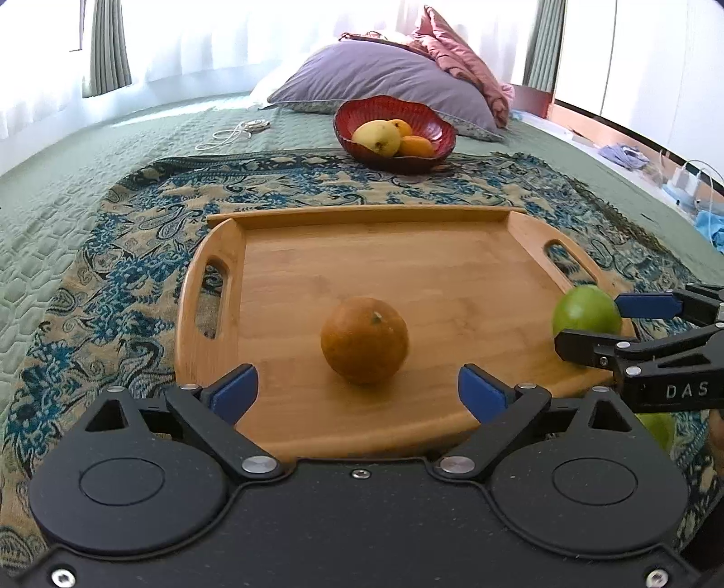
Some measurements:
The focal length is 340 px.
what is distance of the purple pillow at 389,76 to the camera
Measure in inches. 32.6 inches
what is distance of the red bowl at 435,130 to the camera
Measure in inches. 22.6 inches
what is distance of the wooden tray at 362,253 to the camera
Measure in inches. 12.3 inches
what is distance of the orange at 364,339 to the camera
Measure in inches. 7.2 inches
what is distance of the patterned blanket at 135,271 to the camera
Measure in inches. 10.8 inches
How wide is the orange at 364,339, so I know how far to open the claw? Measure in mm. 52 millimetres
